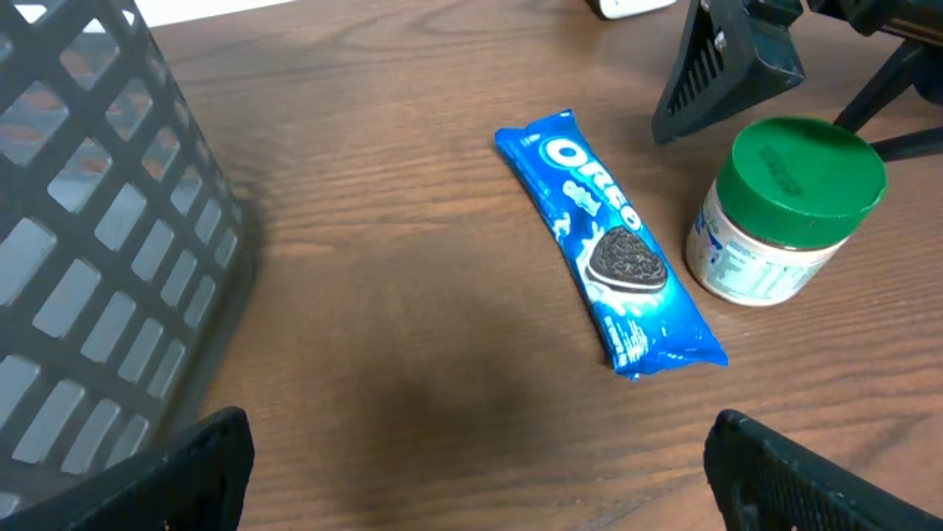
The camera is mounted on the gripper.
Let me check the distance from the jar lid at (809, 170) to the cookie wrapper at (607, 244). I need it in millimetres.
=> 99
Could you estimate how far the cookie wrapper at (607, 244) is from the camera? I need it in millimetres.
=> 269
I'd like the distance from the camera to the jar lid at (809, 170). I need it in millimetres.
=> 218
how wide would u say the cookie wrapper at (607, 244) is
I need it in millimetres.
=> 48
